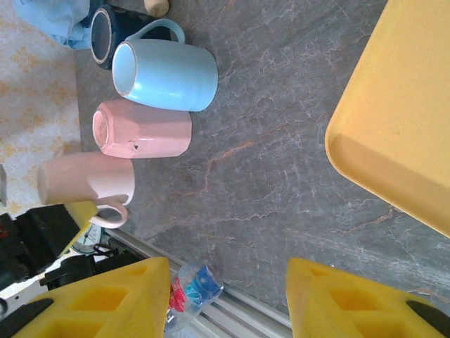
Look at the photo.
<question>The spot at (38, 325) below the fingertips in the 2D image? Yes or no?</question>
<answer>Yes</answer>
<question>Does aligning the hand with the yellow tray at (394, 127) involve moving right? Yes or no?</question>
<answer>Yes</answer>
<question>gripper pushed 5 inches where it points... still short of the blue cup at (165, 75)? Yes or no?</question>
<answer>Yes</answer>
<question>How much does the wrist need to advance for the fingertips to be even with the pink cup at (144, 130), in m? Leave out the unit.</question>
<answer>0.253</answer>
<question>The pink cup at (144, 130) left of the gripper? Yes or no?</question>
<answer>Yes</answer>
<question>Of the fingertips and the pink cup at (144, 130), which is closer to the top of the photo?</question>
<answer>The pink cup at (144, 130)</answer>
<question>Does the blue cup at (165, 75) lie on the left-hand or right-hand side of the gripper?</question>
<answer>left</answer>
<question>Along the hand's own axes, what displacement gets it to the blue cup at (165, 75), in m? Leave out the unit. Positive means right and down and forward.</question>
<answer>(-0.068, -0.031, 0.240)</answer>
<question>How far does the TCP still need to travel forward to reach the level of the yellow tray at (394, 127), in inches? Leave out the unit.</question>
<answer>5.3</answer>
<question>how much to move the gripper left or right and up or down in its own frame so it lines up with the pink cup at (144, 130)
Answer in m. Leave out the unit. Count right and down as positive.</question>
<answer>(-0.103, 0.035)</answer>
